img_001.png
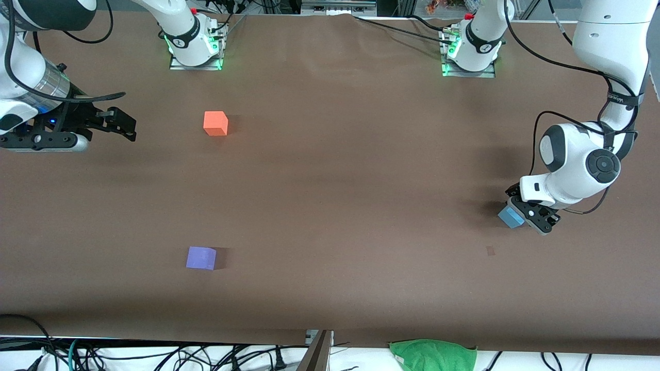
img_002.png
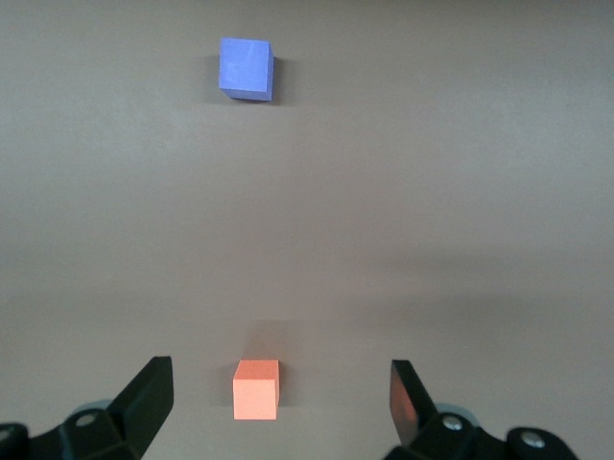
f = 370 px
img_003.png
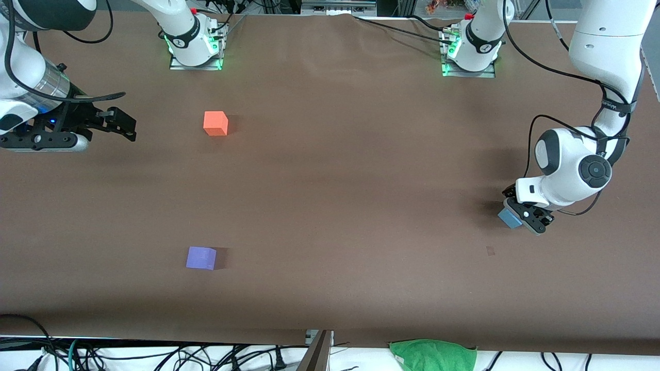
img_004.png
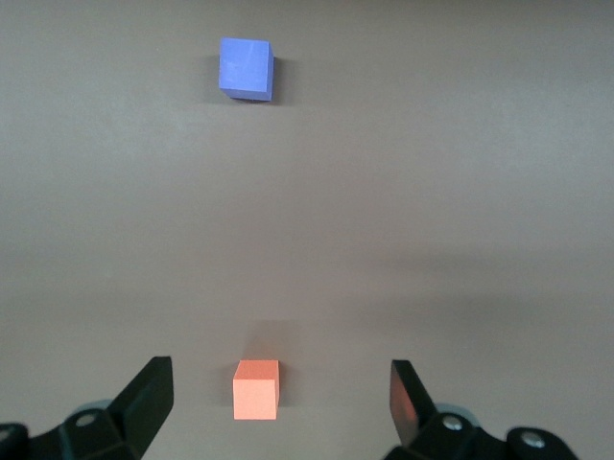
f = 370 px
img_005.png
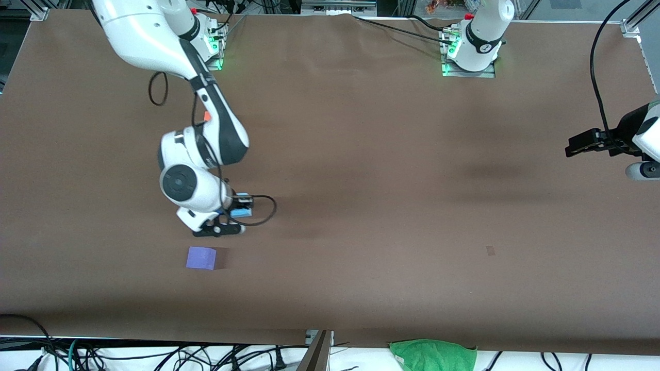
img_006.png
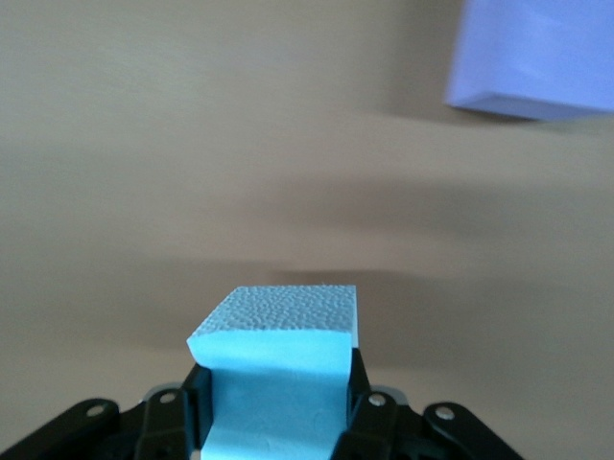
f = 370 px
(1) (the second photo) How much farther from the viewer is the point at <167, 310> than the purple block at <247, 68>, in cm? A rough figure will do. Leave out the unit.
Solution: 11
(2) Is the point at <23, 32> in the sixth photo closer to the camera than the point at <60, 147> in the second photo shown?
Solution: yes
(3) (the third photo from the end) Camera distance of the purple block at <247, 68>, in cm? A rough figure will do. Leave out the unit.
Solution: 46
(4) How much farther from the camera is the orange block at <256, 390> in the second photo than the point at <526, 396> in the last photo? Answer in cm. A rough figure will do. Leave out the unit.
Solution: 27
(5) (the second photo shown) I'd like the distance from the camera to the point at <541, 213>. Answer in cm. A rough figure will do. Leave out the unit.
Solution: 55
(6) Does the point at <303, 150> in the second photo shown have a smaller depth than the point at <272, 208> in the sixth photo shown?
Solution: no
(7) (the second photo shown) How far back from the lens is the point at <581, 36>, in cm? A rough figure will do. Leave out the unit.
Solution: 51
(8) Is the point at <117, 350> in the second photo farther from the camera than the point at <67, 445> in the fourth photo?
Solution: yes
